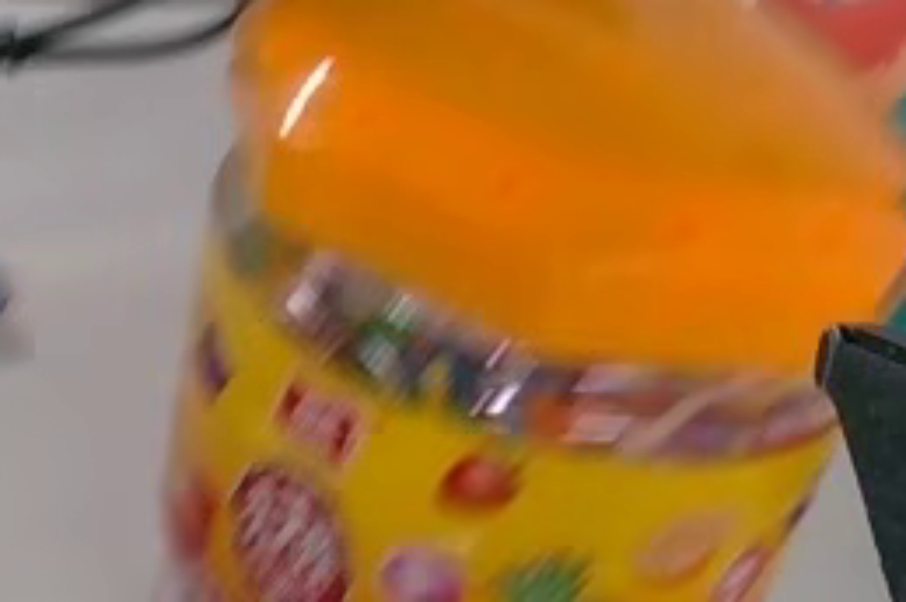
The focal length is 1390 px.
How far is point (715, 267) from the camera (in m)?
0.235
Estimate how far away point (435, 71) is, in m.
0.254
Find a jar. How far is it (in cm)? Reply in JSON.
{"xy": [550, 204], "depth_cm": 23.5}
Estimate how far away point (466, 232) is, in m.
0.239
